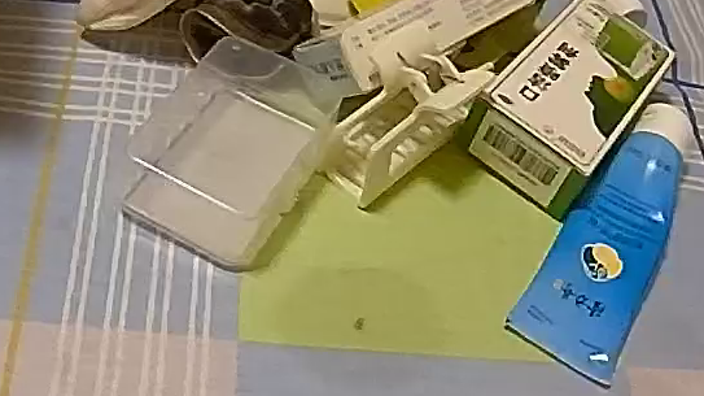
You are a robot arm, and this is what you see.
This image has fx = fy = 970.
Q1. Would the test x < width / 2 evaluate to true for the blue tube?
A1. no

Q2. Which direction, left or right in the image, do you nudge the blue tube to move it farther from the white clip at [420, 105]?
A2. right

